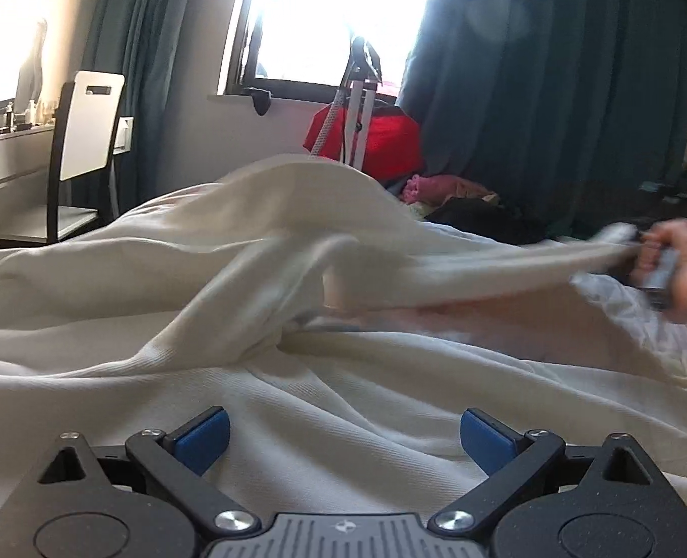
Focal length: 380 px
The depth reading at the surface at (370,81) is 1.13 m.
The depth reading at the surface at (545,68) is 1.31 m.
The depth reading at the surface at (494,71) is 1.34 m.
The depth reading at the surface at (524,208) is 1.57 m.
